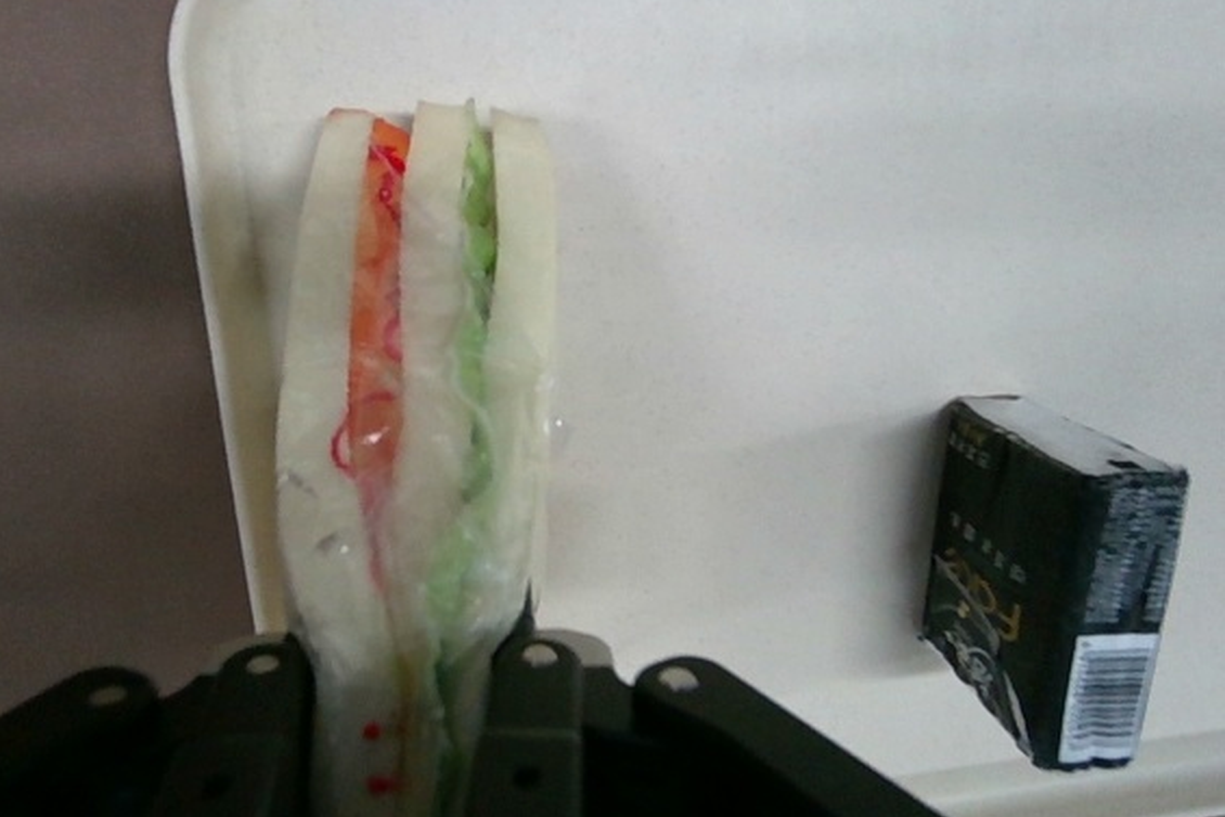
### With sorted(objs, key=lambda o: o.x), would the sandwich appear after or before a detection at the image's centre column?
before

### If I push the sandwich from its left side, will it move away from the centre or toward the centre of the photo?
toward the centre

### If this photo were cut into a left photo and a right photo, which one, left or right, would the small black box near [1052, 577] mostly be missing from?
left

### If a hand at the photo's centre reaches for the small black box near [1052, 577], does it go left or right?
right

